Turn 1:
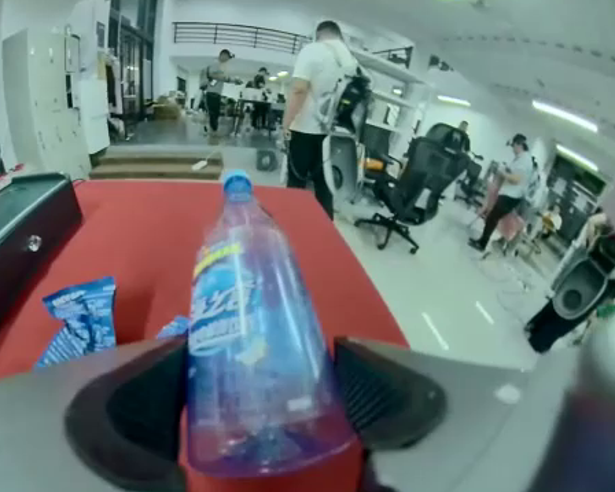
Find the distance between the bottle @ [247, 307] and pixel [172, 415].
roughly 58mm
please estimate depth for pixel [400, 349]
Roughly 73mm from the viewpoint.
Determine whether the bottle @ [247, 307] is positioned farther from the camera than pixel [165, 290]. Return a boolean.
False
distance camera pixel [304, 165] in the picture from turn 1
1389mm from the camera.
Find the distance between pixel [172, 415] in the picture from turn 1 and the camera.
Roughly 59mm.
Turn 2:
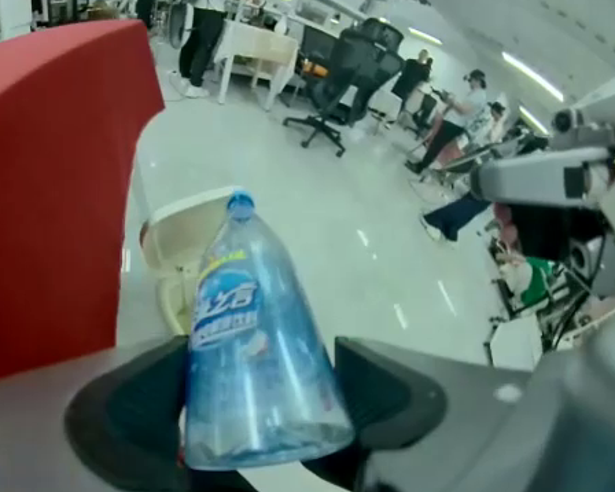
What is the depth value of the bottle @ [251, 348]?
Looks like 63mm.
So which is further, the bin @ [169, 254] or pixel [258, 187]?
The more distant is pixel [258, 187].
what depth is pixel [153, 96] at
I'd estimate 371mm.
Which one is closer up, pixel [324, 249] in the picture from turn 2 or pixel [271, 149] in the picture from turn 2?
Pixel [324, 249] in the picture from turn 2 is in front.
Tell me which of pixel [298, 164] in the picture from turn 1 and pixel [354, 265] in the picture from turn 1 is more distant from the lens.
Pixel [298, 164] in the picture from turn 1 is farther.
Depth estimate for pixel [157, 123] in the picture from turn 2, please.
1116mm from the camera.
